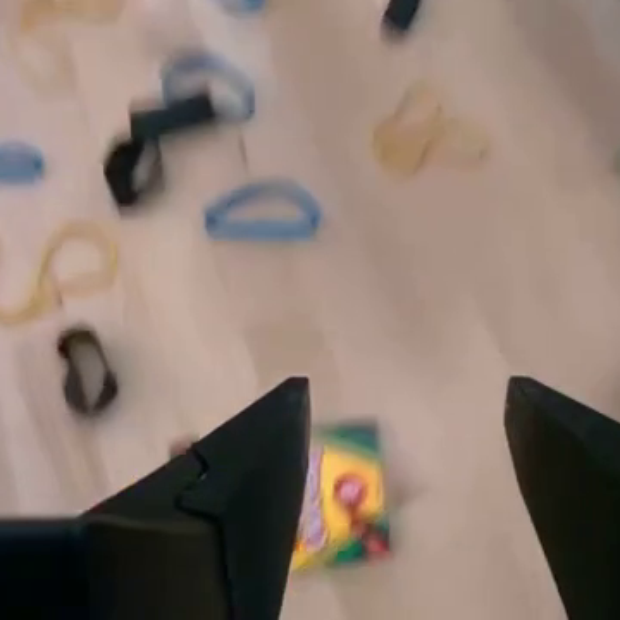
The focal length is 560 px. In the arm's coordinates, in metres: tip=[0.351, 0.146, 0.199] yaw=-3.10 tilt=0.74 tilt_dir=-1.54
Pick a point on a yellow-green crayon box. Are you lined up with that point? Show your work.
Yellow-green crayon box: at (343, 515)
Going straight down, the gripper lands at: (376, 485)
Gap right in the picture ≈ -0.017 m
Gap up in the picture ≈ -0.015 m
Picture right, in the arm's axes = (cos(yaw), sin(yaw)) = (cos(-3.10), sin(-3.10)) = (-0.999, -0.042)
Picture up, in the arm's axes = (-sin(yaw), cos(yaw)) = (0.042, -0.999)
Move = gap right * picture right + gap up * picture up = -0.017 * (-0.999, -0.042) + (-0.015) * (0.042, -0.999) = (0.016, 0.016) m
Goal = tip + move = (0.351, 0.146) + (0.016, 0.016) = (0.367, 0.162) m
Length of the move = sqrt(0.016^2 + 0.016^2) = 0.023 m
Lined up (within 0.02 m)? 0.023 >= 0.02, so no
